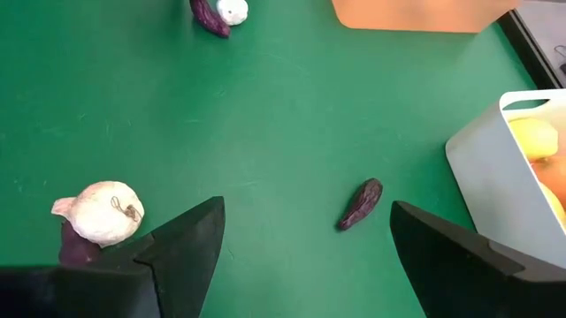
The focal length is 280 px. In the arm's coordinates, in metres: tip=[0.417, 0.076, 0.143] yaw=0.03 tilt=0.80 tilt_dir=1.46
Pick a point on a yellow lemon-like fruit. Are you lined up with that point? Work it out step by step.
Yellow lemon-like fruit: at (535, 133)
Spot straight below the gripper: (272, 253)
Gap right in the image: about 0.272 m
Gap up in the image: about 0.122 m
Image right, in the arm's axes = (cos(yaw), sin(yaw)) = (cos(0.03), sin(0.03)) = (1.000, 0.030)
Image up, in the arm's axes = (-sin(yaw), cos(yaw)) = (-0.030, 1.000)
Move = gap right * image right + gap up * image up = 0.272 * (1.000, 0.030) + 0.122 * (-0.030, 1.000) = (0.268, 0.130) m
New position = tip + move = (0.417, 0.076) + (0.268, 0.130) = (0.685, 0.206) m
Distance to move = sqrt(0.268^2 + 0.130^2) = 0.298 m
Lined up (within 0.02 m)? 0.298 >= 0.02, so no
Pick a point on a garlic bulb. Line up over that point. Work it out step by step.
Garlic bulb: at (103, 213)
Spot straight below the gripper: (272, 253)
Gap right in the image: about -0.119 m
Gap up in the image: about 0.017 m
Image right, in the arm's axes = (cos(yaw), sin(yaw)) = (cos(0.03), sin(0.03)) = (1.000, 0.030)
Image up, in the arm's axes = (-sin(yaw), cos(yaw)) = (-0.030, 1.000)
Move = gap right * image right + gap up * image up = -0.119 * (1.000, 0.030) + 0.017 * (-0.030, 1.000) = (-0.120, 0.013) m
New position = tip + move = (0.417, 0.076) + (-0.120, 0.013) = (0.297, 0.089) m
Distance to move = sqrt((-0.120)^2 + 0.013^2) = 0.121 m
Lined up already (within 0.02 m)? 0.121 >= 0.02, so no
